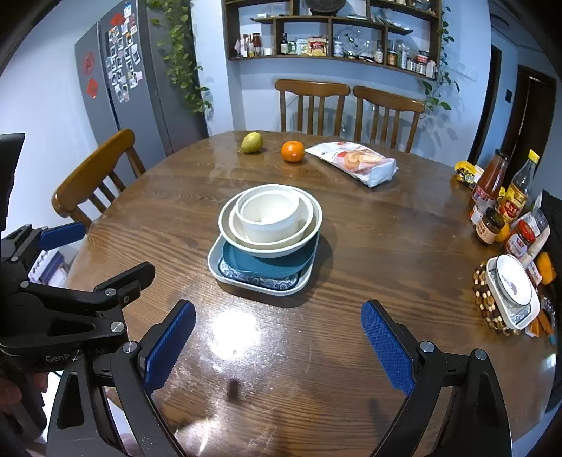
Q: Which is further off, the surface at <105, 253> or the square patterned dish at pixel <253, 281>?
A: The surface at <105, 253>.
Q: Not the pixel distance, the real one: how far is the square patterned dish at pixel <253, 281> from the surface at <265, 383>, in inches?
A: 5.4 inches.
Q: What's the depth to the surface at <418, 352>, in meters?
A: 0.066 meters.
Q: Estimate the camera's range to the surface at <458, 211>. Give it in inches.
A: 15.8 inches.
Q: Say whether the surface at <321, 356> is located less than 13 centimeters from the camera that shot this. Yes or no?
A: No.
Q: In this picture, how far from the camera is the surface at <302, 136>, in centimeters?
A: 66.8 centimeters.
